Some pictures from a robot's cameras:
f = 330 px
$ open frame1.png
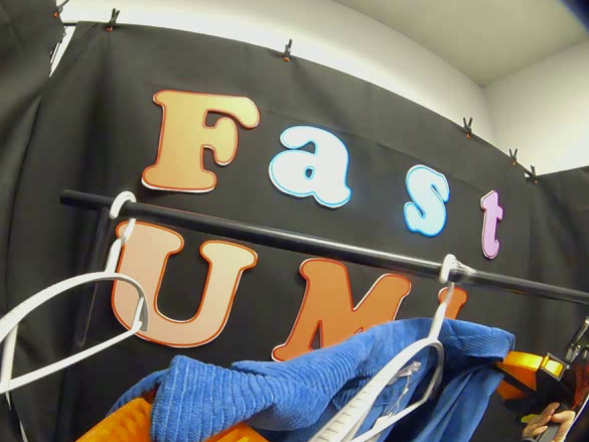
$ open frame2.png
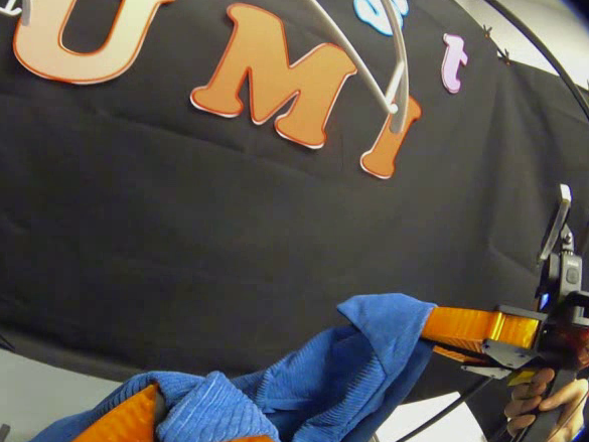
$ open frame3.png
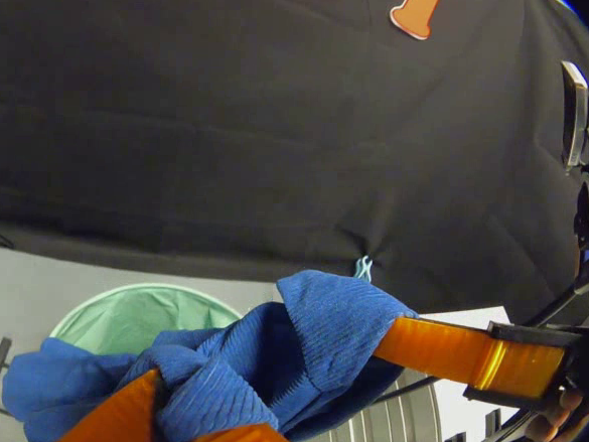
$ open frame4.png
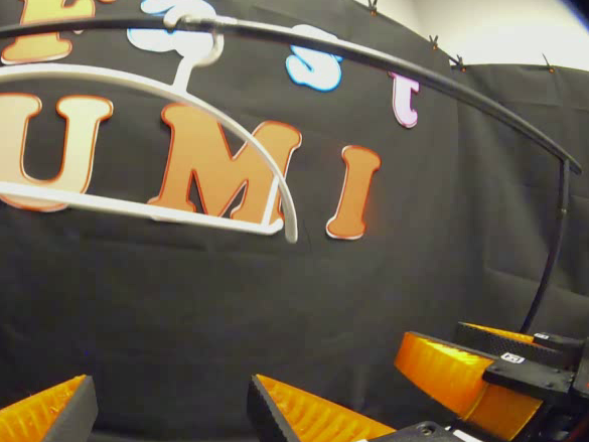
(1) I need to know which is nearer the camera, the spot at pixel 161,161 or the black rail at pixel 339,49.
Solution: The black rail at pixel 339,49.
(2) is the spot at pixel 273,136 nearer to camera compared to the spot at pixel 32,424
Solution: No.
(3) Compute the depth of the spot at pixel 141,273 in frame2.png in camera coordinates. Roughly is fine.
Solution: 30 in.
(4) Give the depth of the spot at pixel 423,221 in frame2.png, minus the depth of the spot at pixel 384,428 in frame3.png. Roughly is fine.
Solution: 25 in.
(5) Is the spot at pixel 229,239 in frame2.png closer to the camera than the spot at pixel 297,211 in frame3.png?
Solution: Yes.
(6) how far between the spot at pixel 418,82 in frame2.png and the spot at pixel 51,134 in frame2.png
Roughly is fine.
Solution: 40 in.
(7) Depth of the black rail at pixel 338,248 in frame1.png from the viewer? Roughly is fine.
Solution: 12 in.
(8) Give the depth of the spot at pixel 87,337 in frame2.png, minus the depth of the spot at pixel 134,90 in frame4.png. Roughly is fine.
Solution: 9 in.
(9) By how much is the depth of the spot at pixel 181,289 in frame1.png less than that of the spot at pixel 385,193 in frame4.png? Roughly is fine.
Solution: 10 in.
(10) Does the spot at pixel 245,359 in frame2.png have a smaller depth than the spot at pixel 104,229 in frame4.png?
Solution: No.
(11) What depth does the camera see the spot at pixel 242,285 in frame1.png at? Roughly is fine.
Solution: 29 in.
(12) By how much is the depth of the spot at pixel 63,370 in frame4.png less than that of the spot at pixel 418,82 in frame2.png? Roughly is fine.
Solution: 8 in.
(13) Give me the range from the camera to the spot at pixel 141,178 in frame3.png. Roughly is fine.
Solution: 28 in.
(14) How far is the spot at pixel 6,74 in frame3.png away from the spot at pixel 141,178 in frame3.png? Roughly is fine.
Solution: 17 in.
